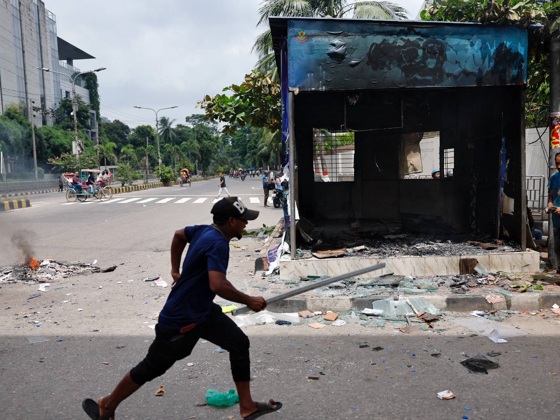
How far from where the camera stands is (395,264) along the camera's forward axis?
6.40 m

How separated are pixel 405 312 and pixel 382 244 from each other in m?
2.45

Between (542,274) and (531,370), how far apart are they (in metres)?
3.17

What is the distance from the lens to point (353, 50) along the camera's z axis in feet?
20.5

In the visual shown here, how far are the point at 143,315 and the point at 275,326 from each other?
5.07 feet

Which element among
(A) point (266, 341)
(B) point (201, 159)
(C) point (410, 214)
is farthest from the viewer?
(B) point (201, 159)

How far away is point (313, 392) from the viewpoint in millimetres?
3291

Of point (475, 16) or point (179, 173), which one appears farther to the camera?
point (179, 173)

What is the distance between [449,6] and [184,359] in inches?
254

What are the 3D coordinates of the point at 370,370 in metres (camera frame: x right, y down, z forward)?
(0.71, 1.26, 3.65)

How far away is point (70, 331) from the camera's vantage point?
184 inches

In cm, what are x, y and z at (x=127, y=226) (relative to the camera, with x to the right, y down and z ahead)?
(-434, 47, 1306)

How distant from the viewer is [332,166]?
10756 millimetres

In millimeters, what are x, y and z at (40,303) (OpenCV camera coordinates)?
(-3019, 1172, 5768)

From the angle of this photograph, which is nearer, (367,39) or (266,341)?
(266,341)

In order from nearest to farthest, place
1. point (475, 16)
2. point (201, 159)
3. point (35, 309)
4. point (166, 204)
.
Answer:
1. point (35, 309)
2. point (475, 16)
3. point (166, 204)
4. point (201, 159)

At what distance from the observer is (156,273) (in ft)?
24.1

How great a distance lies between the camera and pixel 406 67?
634 cm

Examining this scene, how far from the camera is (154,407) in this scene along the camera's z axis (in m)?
3.10

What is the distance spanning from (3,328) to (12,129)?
44.7m

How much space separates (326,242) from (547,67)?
14.2ft

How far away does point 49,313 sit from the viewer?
5349 millimetres

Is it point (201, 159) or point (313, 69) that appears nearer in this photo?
point (313, 69)
